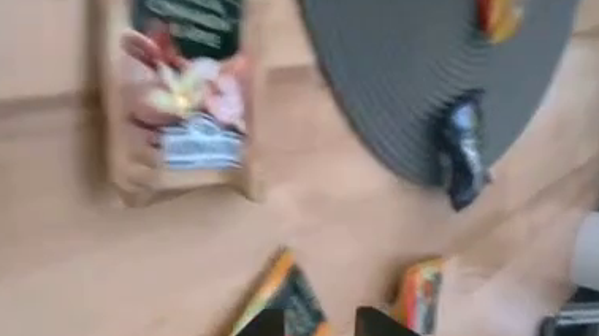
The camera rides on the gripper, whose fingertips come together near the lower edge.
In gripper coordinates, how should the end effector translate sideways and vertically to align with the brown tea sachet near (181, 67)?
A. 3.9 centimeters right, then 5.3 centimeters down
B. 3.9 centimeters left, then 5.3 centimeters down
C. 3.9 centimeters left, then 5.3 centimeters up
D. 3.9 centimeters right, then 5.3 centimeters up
C
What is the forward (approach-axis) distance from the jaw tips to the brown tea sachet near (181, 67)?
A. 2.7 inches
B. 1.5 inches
A
